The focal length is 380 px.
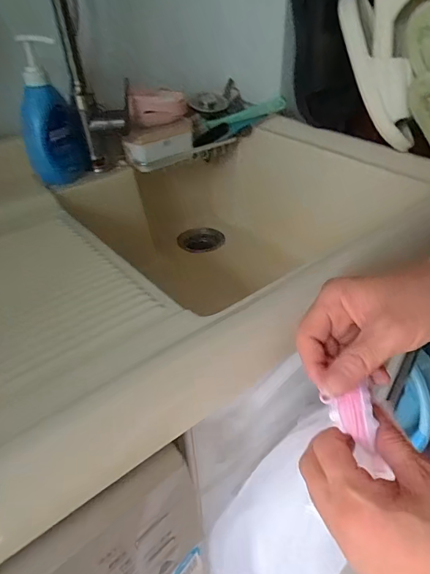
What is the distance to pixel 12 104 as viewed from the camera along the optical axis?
0.67 meters

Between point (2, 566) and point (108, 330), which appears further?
point (108, 330)

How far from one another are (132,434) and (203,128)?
66.5cm

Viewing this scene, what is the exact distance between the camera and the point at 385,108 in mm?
637

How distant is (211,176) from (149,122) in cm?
17.4

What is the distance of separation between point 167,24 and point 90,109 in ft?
1.54

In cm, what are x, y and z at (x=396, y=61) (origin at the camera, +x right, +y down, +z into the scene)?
(28.1, -34.8, 59.1)

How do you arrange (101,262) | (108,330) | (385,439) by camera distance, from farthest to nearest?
(101,262), (108,330), (385,439)

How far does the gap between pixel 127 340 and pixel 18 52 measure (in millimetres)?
518

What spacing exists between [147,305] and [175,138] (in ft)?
1.55

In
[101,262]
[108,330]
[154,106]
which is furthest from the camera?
[154,106]

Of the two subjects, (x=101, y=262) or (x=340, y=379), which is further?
(x=101, y=262)

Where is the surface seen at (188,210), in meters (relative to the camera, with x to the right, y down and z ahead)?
(-0.059, -0.173, 0.864)

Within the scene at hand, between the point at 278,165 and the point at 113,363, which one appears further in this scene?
the point at 278,165

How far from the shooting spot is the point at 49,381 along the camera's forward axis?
32.7 centimetres

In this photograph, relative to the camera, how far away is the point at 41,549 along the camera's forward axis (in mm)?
273

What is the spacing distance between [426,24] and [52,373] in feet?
2.09

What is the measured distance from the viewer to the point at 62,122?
25.32 inches

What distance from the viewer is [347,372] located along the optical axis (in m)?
0.24

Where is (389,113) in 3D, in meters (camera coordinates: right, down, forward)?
(0.294, -0.292, 0.643)

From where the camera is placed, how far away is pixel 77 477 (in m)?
0.29

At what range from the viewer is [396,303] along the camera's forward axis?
246mm

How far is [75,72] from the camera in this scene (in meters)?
0.63
